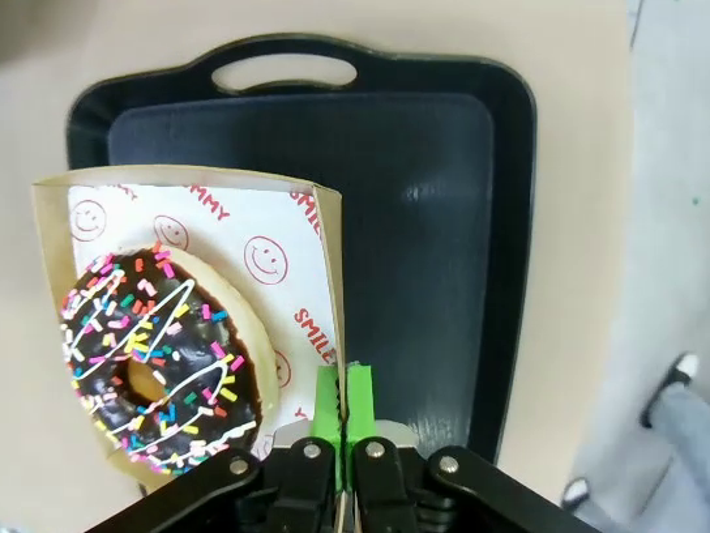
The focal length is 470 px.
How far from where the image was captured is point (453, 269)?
0.985 ft

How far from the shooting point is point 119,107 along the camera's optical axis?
0.884ft

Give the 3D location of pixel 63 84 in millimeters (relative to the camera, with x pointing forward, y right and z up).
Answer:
(274, -205, 130)

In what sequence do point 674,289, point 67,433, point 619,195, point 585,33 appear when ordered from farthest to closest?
point 674,289
point 67,433
point 619,195
point 585,33

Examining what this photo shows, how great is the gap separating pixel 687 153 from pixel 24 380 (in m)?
1.484

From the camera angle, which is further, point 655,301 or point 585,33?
point 655,301

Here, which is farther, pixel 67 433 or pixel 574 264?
pixel 67 433

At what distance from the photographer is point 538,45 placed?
25.9cm

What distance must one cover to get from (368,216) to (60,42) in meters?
0.253

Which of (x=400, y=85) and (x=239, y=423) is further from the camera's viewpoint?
(x=400, y=85)

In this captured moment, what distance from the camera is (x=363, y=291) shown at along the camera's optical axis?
0.307 meters

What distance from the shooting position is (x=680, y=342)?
123.7cm

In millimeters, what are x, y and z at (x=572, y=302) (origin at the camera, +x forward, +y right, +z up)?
(309, 152, -25)

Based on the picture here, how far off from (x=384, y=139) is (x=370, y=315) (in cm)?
11.4

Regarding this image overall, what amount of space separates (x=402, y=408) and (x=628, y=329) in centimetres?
117.7

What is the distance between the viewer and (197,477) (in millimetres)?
91

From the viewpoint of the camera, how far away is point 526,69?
264mm

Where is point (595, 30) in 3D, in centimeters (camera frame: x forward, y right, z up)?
(25.3, 15.7, 15.1)

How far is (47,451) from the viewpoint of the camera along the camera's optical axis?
379 mm

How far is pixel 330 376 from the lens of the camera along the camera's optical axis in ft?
0.449

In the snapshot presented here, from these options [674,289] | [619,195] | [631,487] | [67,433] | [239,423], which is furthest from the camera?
[631,487]

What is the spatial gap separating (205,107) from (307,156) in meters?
0.072

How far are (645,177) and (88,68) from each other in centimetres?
127.2
